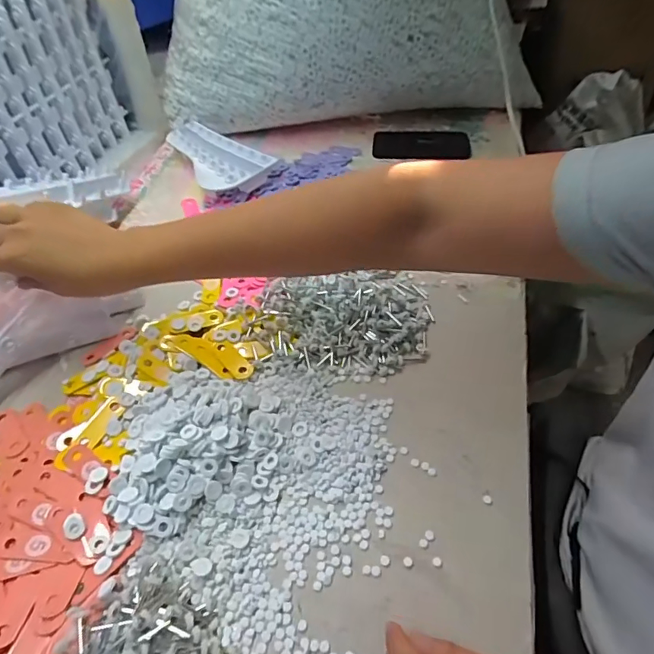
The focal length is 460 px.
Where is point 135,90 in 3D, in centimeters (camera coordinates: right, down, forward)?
(-32.8, -40.5, 79.7)

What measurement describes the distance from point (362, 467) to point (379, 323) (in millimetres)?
166

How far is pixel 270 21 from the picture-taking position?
0.696 meters

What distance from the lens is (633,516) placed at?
35.6cm

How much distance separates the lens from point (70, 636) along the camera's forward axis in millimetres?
345

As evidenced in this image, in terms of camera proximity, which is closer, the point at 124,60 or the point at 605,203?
the point at 605,203

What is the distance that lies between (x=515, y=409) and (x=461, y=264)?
0.635ft

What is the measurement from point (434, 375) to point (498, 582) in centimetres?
20.6

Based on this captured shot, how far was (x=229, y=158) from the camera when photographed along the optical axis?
0.756 meters

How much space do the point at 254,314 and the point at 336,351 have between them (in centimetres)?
11.1

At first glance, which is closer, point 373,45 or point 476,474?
point 476,474

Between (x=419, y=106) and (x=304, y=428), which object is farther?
(x=419, y=106)

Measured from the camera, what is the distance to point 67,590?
0.374m

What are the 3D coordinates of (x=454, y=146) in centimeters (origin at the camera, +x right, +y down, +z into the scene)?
(22.0, -31.0, 79.6)

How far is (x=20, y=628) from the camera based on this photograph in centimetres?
35.3

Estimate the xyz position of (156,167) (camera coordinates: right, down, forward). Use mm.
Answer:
(-295, -275, 800)

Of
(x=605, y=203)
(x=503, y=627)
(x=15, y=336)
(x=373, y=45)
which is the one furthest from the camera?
(x=373, y=45)

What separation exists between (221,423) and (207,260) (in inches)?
6.15

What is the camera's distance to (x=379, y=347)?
520 mm

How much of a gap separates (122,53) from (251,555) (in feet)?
2.551

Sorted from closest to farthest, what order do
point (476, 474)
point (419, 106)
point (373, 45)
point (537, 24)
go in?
point (476, 474)
point (373, 45)
point (419, 106)
point (537, 24)

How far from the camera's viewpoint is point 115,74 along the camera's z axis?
77.1 cm

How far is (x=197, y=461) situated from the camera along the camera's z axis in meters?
0.420
